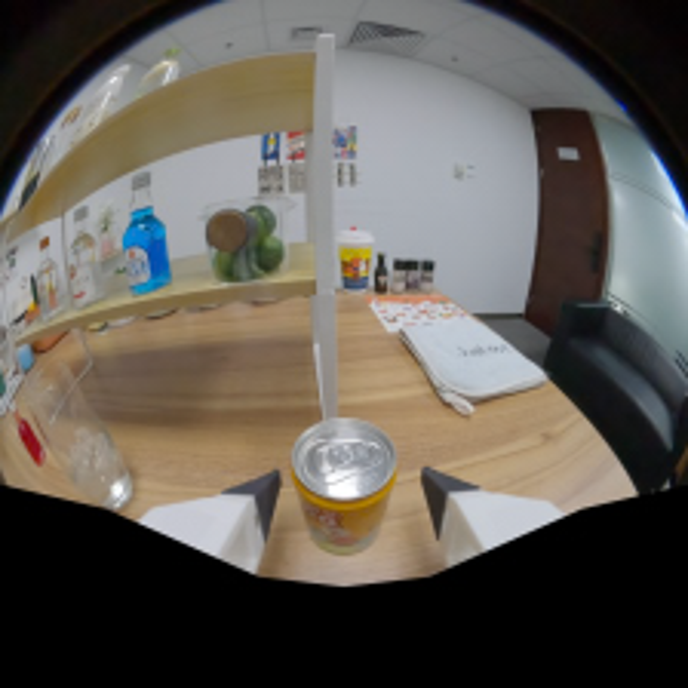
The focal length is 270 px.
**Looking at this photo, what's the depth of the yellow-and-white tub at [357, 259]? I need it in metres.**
0.586 m

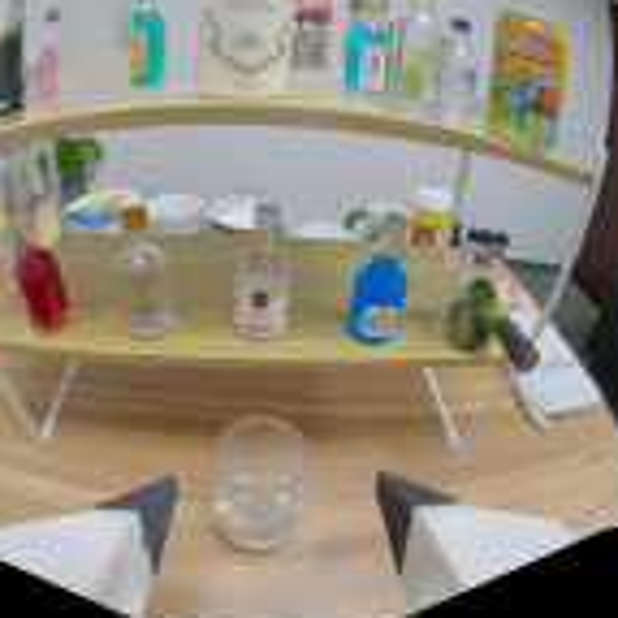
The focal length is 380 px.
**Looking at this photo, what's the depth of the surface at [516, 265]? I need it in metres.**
2.556 m

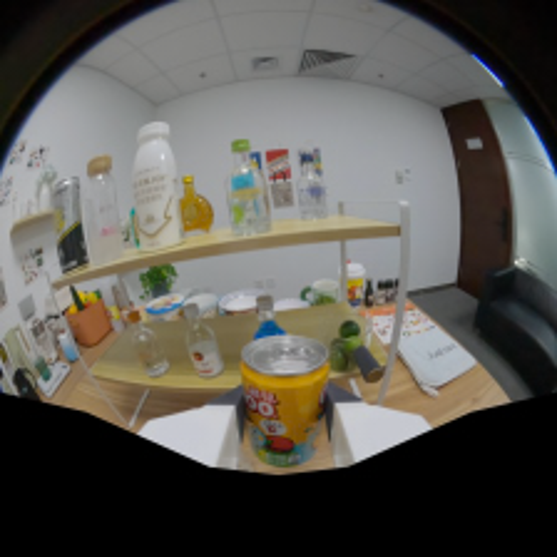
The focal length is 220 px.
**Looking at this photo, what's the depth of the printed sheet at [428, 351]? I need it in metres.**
0.404 m

